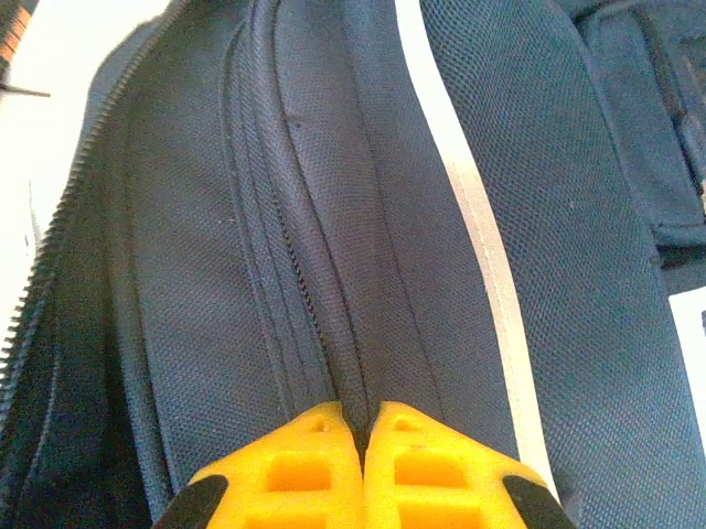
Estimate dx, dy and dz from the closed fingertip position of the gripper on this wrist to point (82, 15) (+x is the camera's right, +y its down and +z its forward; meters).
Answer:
(-0.186, -0.207, 0.200)

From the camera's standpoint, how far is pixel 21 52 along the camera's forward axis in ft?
0.936

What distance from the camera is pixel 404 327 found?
0.367 feet

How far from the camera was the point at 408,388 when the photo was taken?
0.358ft

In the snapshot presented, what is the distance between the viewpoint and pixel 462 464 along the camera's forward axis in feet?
0.220

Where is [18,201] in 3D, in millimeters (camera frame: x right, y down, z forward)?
(-206, -42, 265)

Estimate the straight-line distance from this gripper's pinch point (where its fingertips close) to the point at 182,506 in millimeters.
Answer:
44

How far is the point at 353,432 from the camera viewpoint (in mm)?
80

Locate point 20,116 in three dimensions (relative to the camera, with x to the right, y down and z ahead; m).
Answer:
(-0.213, -0.098, 0.276)

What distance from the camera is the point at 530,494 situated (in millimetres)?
58

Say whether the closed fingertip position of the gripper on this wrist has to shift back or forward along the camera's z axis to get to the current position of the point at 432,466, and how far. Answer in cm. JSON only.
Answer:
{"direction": "back", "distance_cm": 2.2}

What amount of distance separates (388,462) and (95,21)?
0.351 meters

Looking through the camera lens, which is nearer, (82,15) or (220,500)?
(220,500)

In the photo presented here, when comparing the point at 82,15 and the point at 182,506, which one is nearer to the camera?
the point at 182,506

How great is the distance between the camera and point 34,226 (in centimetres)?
25.9

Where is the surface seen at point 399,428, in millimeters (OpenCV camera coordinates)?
(9, 29, 80)

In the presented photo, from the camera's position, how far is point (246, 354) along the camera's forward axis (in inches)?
4.25

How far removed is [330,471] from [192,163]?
9.0 centimetres

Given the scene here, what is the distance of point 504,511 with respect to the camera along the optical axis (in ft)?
0.180

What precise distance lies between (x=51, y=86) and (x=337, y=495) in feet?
1.089

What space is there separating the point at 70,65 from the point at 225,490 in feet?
1.073
